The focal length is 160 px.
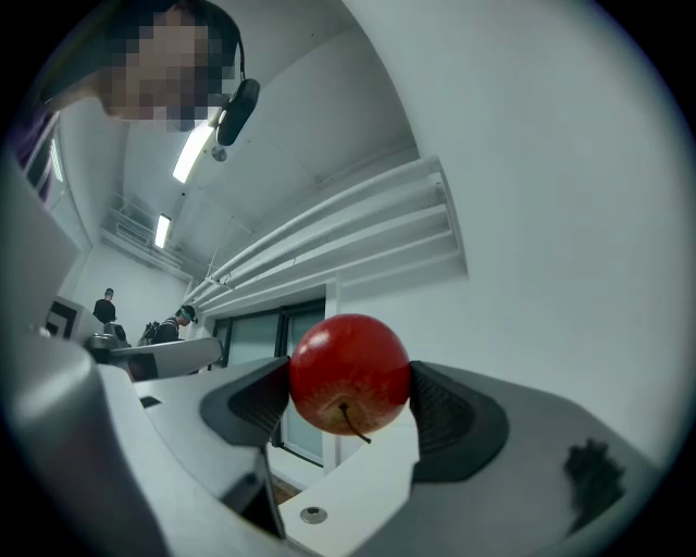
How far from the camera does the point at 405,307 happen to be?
3.431 ft

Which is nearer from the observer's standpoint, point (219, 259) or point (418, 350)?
point (418, 350)

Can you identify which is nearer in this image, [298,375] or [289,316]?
[298,375]

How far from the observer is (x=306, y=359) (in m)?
0.076

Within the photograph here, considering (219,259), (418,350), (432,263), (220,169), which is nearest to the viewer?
(418,350)

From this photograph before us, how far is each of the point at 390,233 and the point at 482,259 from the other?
736 millimetres

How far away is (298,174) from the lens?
6.654 feet

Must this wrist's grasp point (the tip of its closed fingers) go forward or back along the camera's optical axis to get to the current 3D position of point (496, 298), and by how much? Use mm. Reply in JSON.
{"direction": "forward", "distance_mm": 429}

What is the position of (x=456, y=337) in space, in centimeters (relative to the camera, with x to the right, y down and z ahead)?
(60.0, 32.7, 81.2)

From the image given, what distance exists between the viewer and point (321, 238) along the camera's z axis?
1.259 metres

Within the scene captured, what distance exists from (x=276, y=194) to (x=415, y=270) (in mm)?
2360

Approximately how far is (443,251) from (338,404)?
120.9 cm

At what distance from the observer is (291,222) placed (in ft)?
3.708

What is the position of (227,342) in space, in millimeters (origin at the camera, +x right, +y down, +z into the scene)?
(-2311, 1168, 2568)

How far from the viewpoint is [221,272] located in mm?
1690

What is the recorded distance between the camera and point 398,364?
79 mm

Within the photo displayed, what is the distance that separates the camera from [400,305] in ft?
3.499

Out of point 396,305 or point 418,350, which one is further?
point 396,305

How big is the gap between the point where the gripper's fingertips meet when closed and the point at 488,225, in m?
0.636

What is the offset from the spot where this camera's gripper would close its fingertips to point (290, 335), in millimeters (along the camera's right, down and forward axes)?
(-720, 624, 1778)

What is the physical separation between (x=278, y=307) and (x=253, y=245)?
39.68 inches

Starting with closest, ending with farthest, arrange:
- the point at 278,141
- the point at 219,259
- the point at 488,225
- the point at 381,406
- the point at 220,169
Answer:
the point at 381,406 → the point at 488,225 → the point at 278,141 → the point at 220,169 → the point at 219,259

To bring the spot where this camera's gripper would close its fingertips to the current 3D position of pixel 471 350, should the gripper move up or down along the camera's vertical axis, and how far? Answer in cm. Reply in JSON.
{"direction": "down", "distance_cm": 33.5}

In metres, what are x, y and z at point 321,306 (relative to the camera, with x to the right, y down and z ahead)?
(-0.312, 0.279, 1.725)

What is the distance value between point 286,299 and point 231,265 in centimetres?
73.4

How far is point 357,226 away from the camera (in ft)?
3.779

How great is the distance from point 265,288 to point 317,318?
2.922 feet
